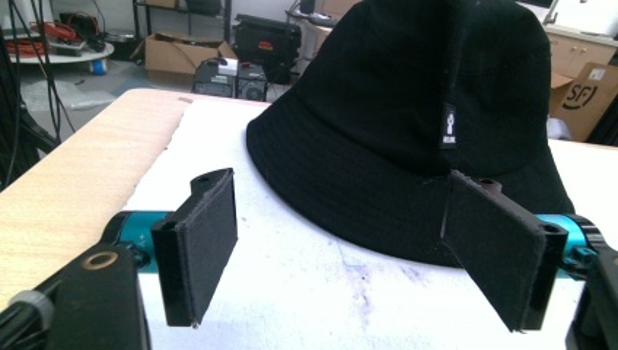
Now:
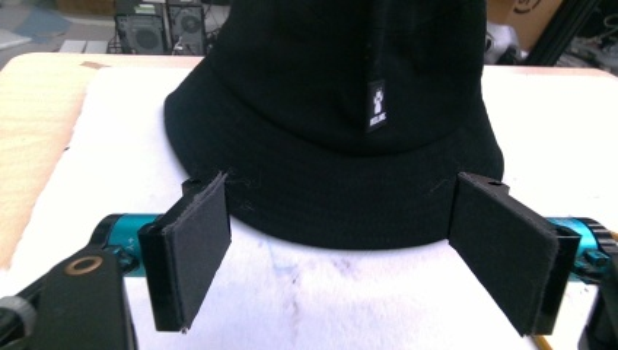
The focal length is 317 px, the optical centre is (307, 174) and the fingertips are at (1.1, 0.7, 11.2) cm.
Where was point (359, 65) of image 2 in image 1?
[432, 94]
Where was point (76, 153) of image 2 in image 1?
[172, 153]
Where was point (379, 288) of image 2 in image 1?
[449, 297]
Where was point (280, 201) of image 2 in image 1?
[352, 206]
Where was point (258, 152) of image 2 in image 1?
[333, 162]
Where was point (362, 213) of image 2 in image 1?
[431, 227]
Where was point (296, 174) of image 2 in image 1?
[368, 183]
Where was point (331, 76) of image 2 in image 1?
[406, 101]
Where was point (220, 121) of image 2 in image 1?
[300, 137]
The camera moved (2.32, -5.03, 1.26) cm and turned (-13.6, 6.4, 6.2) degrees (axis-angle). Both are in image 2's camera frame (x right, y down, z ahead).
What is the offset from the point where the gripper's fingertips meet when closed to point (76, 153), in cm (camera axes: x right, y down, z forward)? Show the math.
In image 1: (172, 153)
Lens distortion: small
Without the rotation = (172, 153) rotated by (13.6, -6.4, -6.2) degrees = (115, 90)
Disparity in y = 90 − 153 = -63 px
Pixels from centre = 90 − 174 = -84 px
Depth = (focal length × move down − pixels from centre × move ahead) ÷ disparity = (317 × (-5.03) − (-84) × 1.26) ÷ (-63) = (-1594.51 − (-105.84)) ÷ (-63) = -1488.67 ÷ (-63) = 23.6 cm
Right of the camera ≈ -17.4 cm
Down from the camera ≈ -1.5 cm
From the fingertips = (right, down, depth) − fingertips = (-17.4, -1.5, 23.6) − (1.1, 0.7, 11.2) = (-18.5, -2.2, 12.4) cm
Between the fingers? no
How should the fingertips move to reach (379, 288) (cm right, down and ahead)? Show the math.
In image 1: (449, 297)
Lens distortion: small
Without the rotation = (449, 297) rotated by (13.6, -6.4, -6.2) degrees = (409, 201)
Disparity in y = 201 − 288 = -87 px
Pixels from centre = 201 − 174 = 27 px
Depth = (focal length × move down − pixels from centre × move ahead) ÷ disparity = (317 × (-5.03) − 27 × 1.26) ÷ (-87) = (-1594.51 − 34.02) ÷ (-87) = -1628.53 ÷ (-87) = 18.7 cm
Right of the camera = (x − centre x) × depth ÷ focal length = (379 − 307) × 18.7 ÷ 317 = 4.2 cm
Down from the camera = (y − centre y) × depth ÷ focal length = (288 − 174) × 18.7 ÷ 317 = 6.7 cm
From the fingertips = (right, down, depth) − fingertips = (4.2, 6.7, 18.7) − (1.1, 0.7, 11.2) = (3.1, 6.0, 7.5) cm
Between the fingers? no
